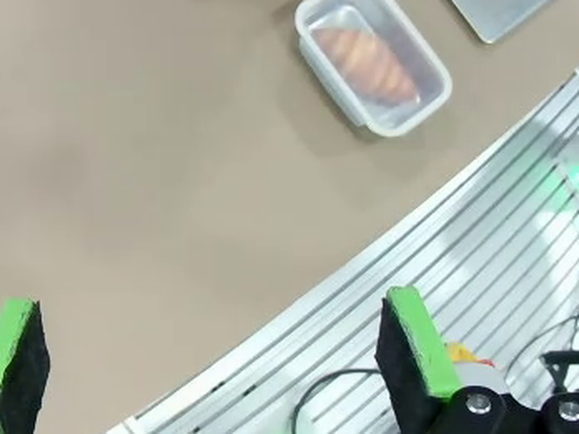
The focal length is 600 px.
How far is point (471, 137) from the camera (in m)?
0.737
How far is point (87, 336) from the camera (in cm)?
60.5
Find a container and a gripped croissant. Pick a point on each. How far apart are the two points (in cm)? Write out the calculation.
Container: pixel (355, 4), depth ≈ 74.1 cm
Gripped croissant: pixel (358, 54), depth ≈ 70.4 cm
Gap in the image plane ≈ 7.0 cm
Depth gap = 74.1 − 70.4 = 3.7 cm
Distance = √(gap in the image plane² + depth gap²) = √(7.0² + 3.7²) = 7.9 cm
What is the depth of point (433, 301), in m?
0.814
